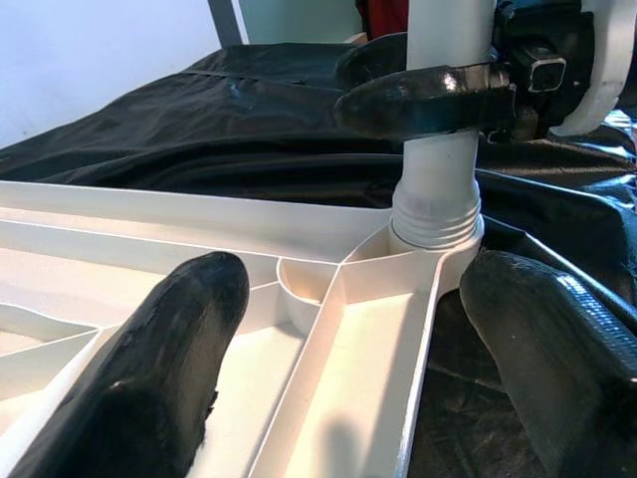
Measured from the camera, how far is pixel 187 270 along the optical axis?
0.274 ft

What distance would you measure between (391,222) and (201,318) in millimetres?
175

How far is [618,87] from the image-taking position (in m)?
0.150

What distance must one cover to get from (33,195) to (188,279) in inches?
12.89

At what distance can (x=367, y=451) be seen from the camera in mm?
164

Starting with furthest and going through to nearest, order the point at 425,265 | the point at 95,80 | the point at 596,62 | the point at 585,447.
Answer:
1. the point at 95,80
2. the point at 425,265
3. the point at 596,62
4. the point at 585,447

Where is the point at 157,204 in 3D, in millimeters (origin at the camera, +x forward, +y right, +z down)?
(288, -119, -26)

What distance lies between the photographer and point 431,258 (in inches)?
8.50

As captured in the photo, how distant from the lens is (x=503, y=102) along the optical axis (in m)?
0.161

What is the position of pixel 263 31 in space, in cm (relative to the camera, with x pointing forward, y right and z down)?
(85.8, -12.9, -45.2)

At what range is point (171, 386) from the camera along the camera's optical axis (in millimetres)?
61

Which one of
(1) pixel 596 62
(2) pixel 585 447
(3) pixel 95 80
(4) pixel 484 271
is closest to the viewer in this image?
(2) pixel 585 447

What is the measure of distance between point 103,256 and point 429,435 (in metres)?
0.239

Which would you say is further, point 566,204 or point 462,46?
point 566,204

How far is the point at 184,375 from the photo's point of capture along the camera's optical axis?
0.215 feet

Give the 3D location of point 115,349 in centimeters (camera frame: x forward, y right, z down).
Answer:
(6.1, -3.2, 1.7)

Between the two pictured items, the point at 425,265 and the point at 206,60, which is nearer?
the point at 425,265

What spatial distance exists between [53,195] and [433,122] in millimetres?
304

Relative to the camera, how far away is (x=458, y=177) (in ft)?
0.667

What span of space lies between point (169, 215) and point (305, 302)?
14.2cm

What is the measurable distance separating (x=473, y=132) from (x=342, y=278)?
0.323ft

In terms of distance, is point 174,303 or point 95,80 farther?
point 95,80

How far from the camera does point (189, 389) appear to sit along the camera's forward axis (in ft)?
0.221
